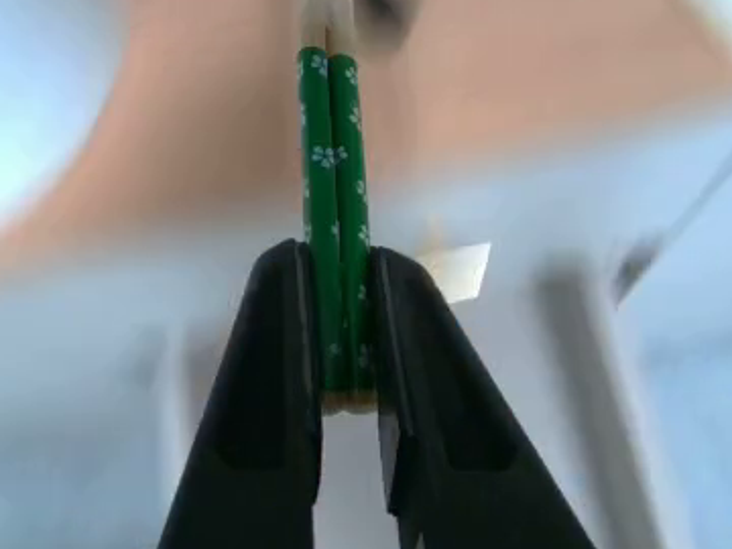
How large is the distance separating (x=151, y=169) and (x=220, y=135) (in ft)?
0.108

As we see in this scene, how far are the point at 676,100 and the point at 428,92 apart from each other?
88 mm

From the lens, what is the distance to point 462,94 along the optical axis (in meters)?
0.263

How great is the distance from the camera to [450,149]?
257mm

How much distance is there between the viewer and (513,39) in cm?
26.7

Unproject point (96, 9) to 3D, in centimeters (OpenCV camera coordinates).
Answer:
(-12.1, -11.9, 28.7)

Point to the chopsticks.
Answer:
(330, 145)

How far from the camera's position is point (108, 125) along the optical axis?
0.288 metres

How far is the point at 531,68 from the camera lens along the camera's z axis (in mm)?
262

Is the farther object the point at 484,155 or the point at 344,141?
the point at 484,155

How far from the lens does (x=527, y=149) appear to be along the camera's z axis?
254 millimetres

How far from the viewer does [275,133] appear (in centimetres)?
27.2

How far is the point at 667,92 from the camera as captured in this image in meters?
0.252

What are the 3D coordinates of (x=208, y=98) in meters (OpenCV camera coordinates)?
(-0.069, -0.076, 0.282)

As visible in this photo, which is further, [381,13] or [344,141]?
[381,13]

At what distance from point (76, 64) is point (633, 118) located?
0.227m

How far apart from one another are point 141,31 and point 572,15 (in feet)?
0.616
